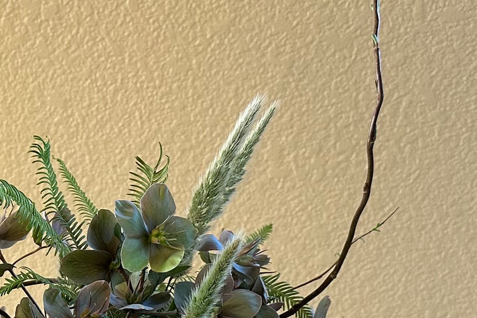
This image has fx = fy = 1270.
From this vantage point, how far off is the green fern leaf located at (53, 191)?

About 0.939 metres from the camera.

